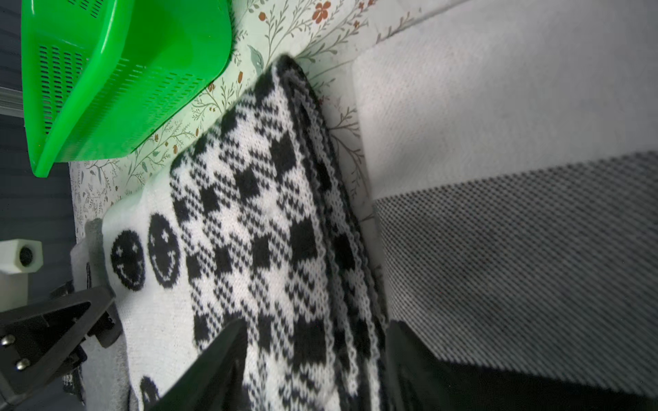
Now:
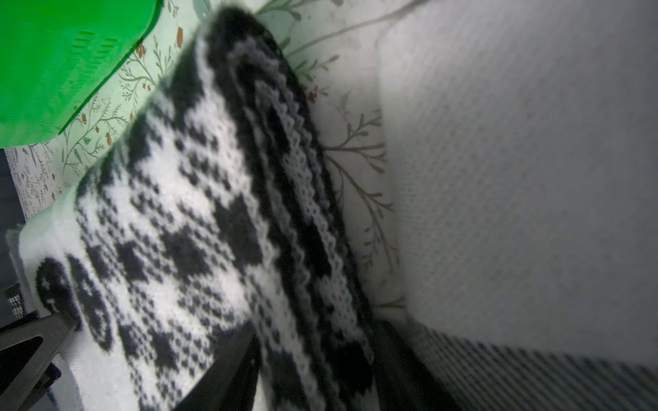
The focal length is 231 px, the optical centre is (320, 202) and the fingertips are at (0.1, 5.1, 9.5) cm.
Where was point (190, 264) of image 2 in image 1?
[248, 189]
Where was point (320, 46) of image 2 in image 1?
[325, 74]
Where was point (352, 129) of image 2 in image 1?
[343, 115]
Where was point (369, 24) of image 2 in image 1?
[350, 61]
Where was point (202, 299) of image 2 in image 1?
[254, 212]
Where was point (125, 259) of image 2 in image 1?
[205, 199]
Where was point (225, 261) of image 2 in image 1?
[270, 180]
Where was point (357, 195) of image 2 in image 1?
[347, 153]
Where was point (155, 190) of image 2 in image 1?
[236, 145]
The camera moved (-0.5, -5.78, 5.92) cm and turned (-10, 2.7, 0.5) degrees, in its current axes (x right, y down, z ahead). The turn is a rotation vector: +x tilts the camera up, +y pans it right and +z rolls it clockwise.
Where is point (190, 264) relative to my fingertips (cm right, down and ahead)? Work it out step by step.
Match in image 1: (248, 189)
Lens distortion: small
With the camera's turn undone = (248, 189) rotated by (10, -2.7, -0.5) degrees = (234, 148)
Parallax in y = 148 − 264 = -116 px
Pixels from centre = 148 − 202 = -54 px
Depth = (focal length × move down − pixels from centre × move ahead) ÷ parallax = (231 × (-5.78) − (-54) × 5.92) ÷ (-116) = (-1335.18 − (-319.68)) ÷ (-116) = -1015.5 ÷ (-116) = 8.8 cm
Right of the camera ≈ -5.0 cm
Down from the camera ≈ 2.2 cm
From the fingertips = (right, down, depth) − fingertips = (-5.0, 2.2, 8.8) − (0.1, 5.1, 9.5) = (-5.1, -2.9, -0.7) cm
Between the fingers? no
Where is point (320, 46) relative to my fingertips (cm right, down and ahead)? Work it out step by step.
Match in image 1: (325, 74)
Lens distortion: small, but non-square pixels can throw off triangulation
Estimated depth ≈ 9.5 cm
Right of the camera ≈ 0.0 cm
Down from the camera ≈ -6.0 cm
From the fingertips = (right, down, depth) − fingertips = (0.0, -6.0, 9.5) − (0.1, 5.1, 9.5) = (-0.1, -11.1, 0.0) cm
Between the fingers? no
